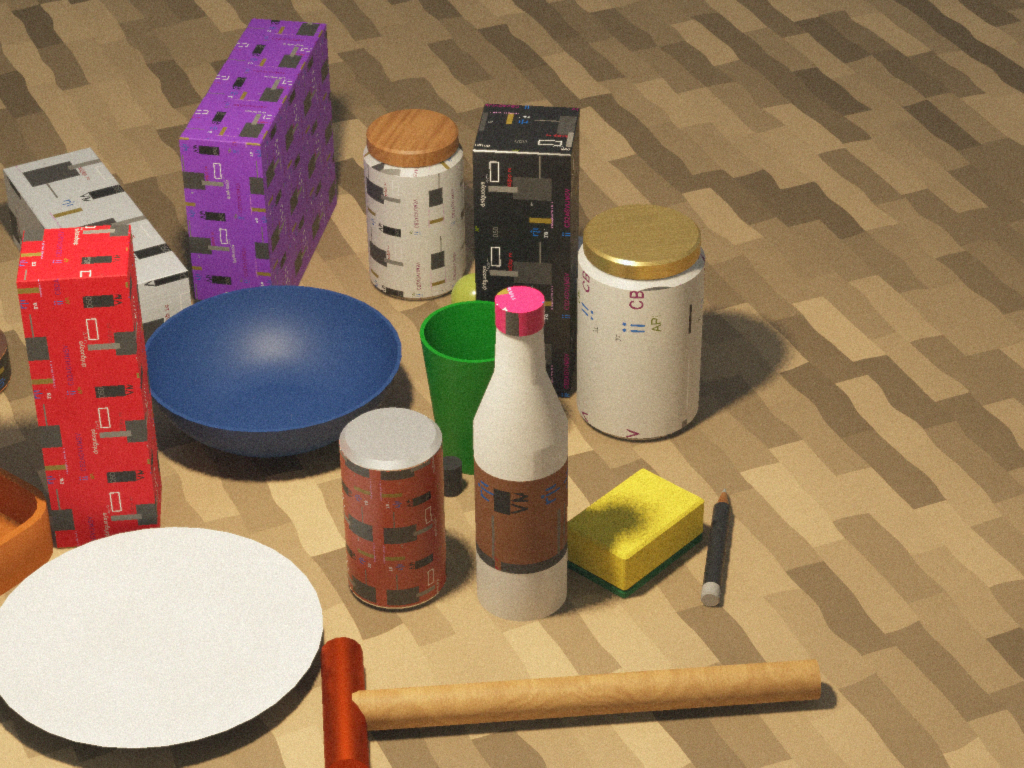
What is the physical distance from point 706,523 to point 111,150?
28.48 inches

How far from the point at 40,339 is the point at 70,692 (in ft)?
0.740

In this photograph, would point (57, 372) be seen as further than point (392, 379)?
No

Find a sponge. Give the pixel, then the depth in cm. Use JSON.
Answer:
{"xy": [634, 532], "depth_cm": 153.0}

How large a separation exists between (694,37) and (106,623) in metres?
0.960

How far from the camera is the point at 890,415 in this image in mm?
1698

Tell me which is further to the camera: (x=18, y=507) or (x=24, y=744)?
(x=18, y=507)

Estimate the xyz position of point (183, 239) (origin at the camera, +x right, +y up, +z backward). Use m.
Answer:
(-0.272, 0.119, -1.911)

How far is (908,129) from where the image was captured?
6.742ft

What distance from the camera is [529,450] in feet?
4.703

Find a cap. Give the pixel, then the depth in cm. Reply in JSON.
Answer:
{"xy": [452, 476], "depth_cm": 161.1}

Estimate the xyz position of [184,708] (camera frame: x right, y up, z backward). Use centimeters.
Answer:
(-20.4, -20.2, -144.0)

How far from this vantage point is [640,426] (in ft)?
5.449

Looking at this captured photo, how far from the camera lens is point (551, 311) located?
1676 millimetres

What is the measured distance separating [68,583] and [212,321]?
0.925ft

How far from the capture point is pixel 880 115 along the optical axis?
2.077m

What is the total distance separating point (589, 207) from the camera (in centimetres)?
194.8

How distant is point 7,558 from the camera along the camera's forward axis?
1.530 m

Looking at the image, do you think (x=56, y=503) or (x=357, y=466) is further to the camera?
(x=56, y=503)
